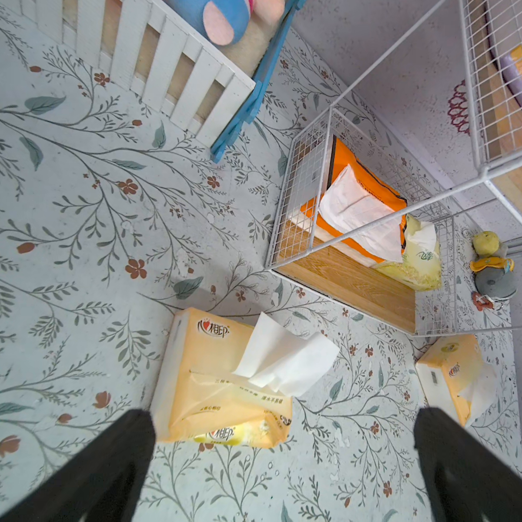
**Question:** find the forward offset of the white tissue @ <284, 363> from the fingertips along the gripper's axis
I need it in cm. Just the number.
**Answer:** 11.9

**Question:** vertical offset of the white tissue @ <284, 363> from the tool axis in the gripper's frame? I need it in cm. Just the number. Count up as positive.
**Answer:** -9.5

